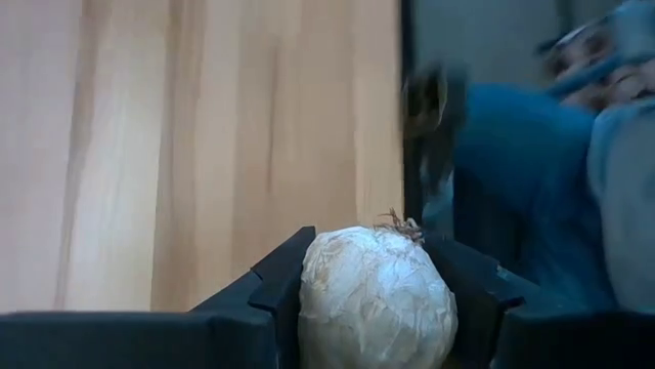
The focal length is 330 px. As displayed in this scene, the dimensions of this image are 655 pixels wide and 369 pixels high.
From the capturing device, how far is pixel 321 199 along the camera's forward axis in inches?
9.74

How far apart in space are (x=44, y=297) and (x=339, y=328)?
0.19m

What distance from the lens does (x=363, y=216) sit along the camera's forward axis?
260mm

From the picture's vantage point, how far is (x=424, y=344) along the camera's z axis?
0.07 m

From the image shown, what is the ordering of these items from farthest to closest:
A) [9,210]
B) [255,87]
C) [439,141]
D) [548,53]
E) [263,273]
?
1. [548,53]
2. [439,141]
3. [255,87]
4. [9,210]
5. [263,273]

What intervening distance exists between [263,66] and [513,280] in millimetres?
223

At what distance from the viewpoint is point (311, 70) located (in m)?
0.26

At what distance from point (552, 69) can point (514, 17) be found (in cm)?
33.5

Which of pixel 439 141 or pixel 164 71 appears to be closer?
pixel 164 71

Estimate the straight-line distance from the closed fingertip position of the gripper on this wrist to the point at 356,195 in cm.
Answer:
15.1

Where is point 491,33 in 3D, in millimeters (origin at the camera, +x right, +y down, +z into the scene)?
(774, -740, 1576)

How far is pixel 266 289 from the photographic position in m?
0.07

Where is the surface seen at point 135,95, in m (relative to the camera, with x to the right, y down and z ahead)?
(-0.123, -0.058, 0.207)

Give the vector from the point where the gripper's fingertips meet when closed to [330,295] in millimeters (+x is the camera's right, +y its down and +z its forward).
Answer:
(-10, 4, -37)

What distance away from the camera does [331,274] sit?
7.5cm

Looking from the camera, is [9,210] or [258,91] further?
[258,91]

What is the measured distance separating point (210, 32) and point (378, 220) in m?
0.18

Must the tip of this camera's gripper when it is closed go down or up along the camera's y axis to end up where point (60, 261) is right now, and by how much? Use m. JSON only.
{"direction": "down", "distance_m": 0.022}

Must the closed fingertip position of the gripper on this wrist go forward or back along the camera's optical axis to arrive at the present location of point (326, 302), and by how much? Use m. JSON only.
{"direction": "back", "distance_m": 0.038}

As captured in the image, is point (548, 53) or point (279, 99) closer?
point (279, 99)

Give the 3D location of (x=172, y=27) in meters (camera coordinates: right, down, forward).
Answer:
(-0.106, -0.108, 0.221)

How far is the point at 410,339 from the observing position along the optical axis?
2.63 inches

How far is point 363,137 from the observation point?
0.882ft

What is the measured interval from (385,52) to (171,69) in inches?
6.81

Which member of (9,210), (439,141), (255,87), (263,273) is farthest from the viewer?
(439,141)

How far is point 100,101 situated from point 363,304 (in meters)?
0.21

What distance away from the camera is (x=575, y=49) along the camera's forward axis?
1623 millimetres
